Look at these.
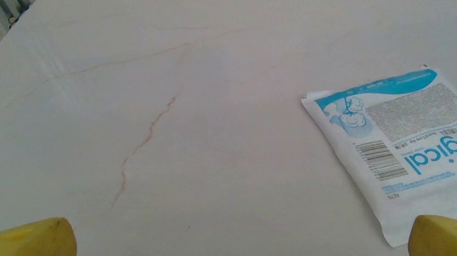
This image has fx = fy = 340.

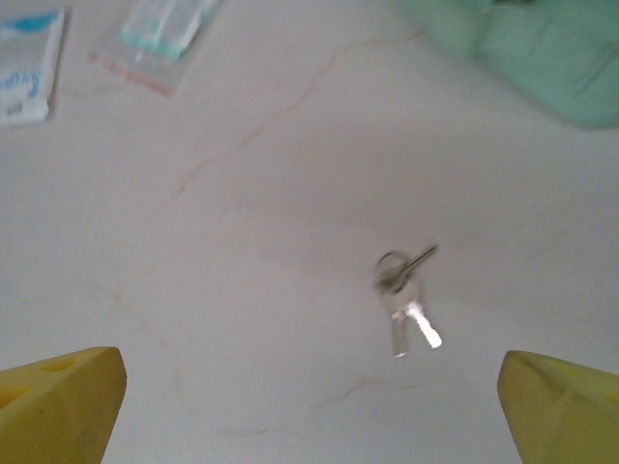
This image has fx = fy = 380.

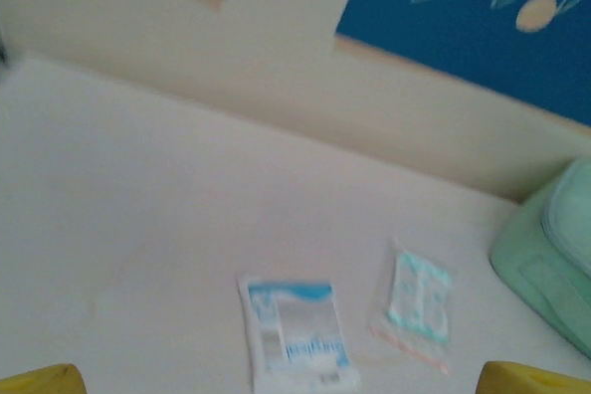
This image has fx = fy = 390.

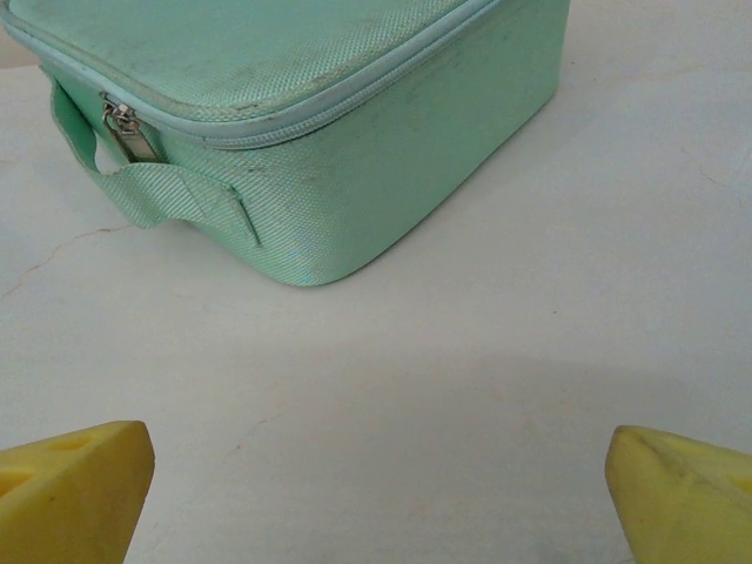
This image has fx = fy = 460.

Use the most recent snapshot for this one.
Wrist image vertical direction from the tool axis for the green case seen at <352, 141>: up
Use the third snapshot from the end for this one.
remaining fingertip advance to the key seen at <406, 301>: 0.098 meters
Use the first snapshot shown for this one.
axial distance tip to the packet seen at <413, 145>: 0.096 meters
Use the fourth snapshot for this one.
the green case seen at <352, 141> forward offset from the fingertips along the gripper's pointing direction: 0.101 meters
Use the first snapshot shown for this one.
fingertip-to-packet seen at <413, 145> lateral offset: right 0.101 meters
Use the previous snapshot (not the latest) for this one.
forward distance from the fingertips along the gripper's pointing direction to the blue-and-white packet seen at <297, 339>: 0.208 meters
